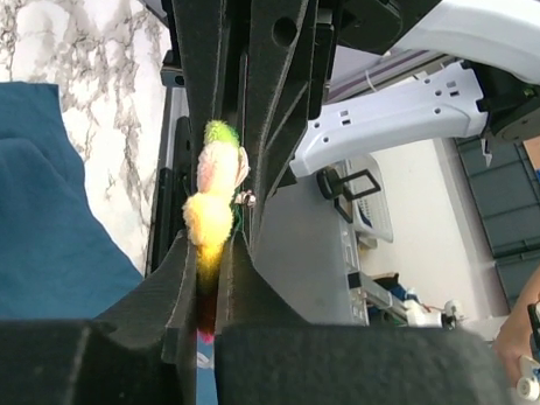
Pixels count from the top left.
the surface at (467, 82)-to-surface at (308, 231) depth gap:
399 millimetres
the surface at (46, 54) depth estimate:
430 millimetres
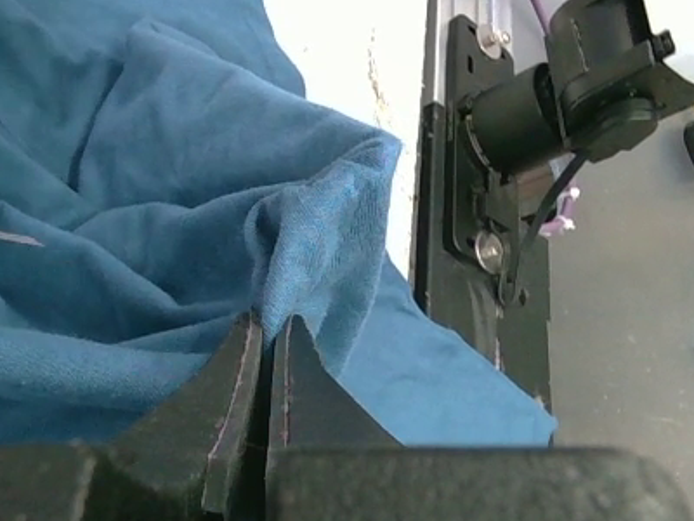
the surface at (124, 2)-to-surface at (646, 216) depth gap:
358 millimetres
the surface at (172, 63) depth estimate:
274 millimetres
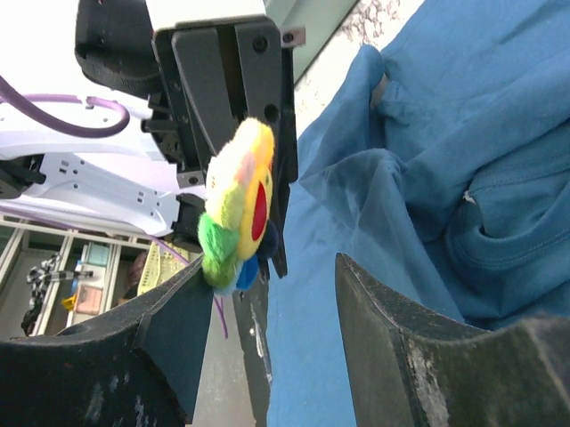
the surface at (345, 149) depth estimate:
301 millimetres
